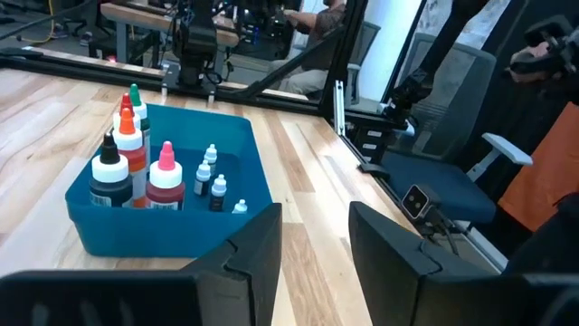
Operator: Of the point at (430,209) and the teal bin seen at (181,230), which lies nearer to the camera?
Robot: the teal bin seen at (181,230)
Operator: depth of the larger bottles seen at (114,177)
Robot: approximately 0.253 metres
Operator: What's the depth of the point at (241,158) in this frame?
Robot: approximately 0.496 metres
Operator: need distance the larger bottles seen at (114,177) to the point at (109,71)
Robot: approximately 0.571 metres
